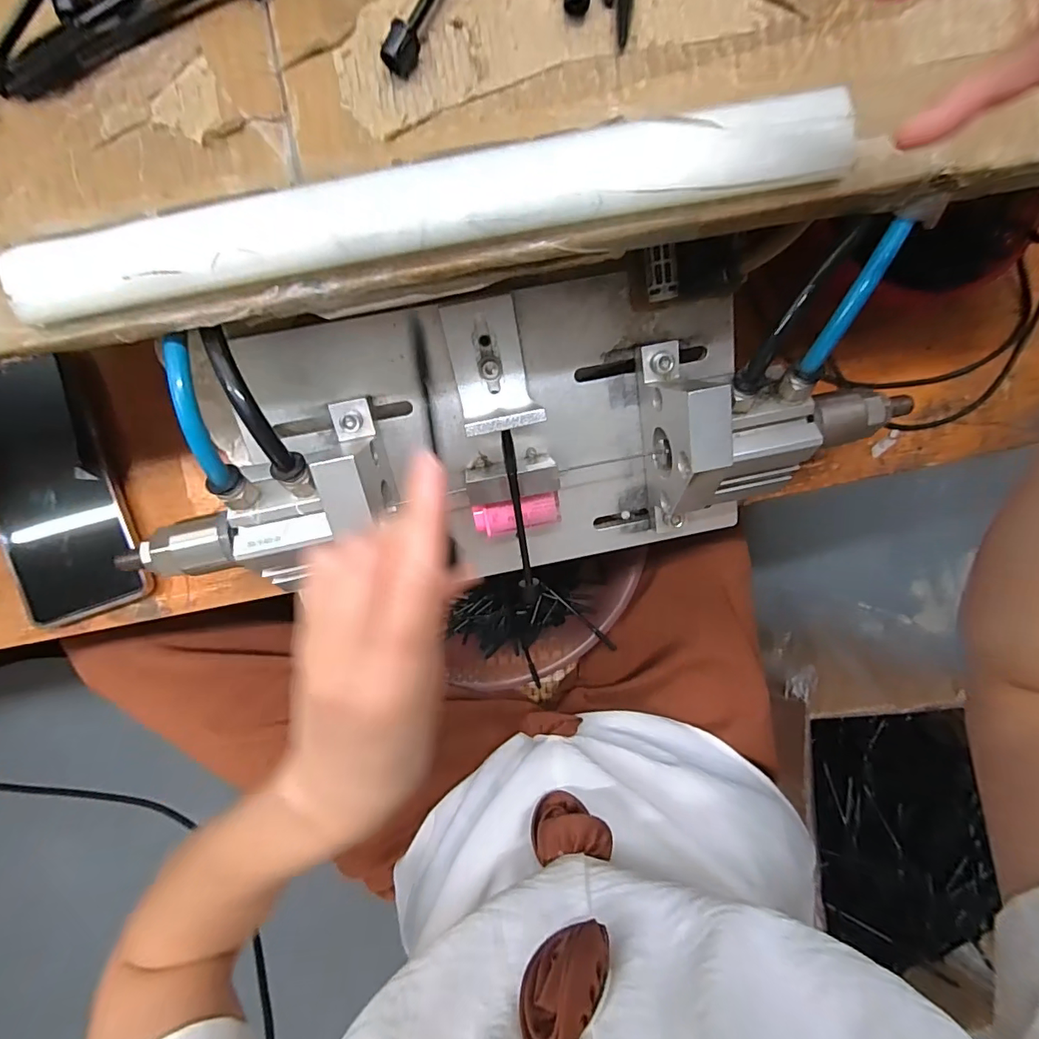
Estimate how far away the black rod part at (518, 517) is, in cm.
26.3
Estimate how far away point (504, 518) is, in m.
0.262
